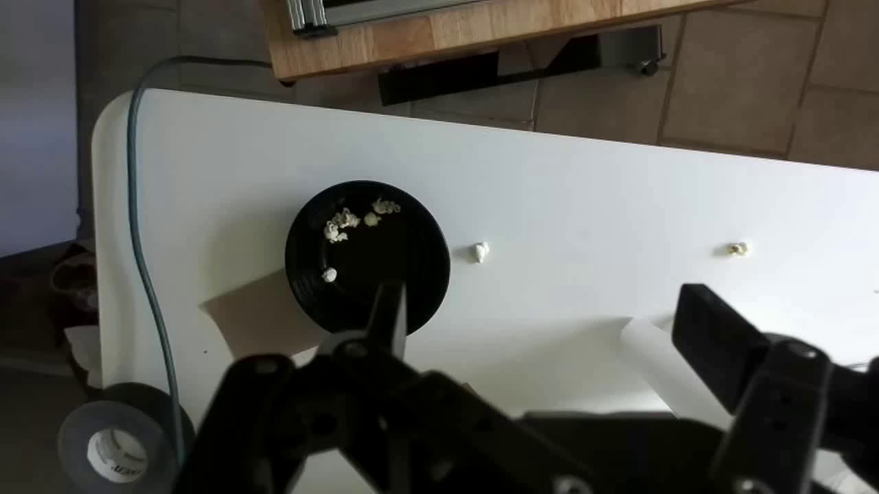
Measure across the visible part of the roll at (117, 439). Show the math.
Real size ≈ 14.9 cm
Edges: (58, 444), (171, 435)
Apparent size = √((171 - 58)² + (444 - 435)²) = 113 px
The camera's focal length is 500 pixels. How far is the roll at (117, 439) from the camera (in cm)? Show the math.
Distance = focal length × real size / apparent size = 500 × 14.9 / 113 = 65.9 cm
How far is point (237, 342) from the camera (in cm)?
64.2
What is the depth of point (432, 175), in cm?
56.8
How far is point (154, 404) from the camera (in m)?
0.640
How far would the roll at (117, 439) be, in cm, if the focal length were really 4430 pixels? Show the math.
Distance = focal length × real size / apparent size = 4430 × 14.9 / 113 = 584.1 cm
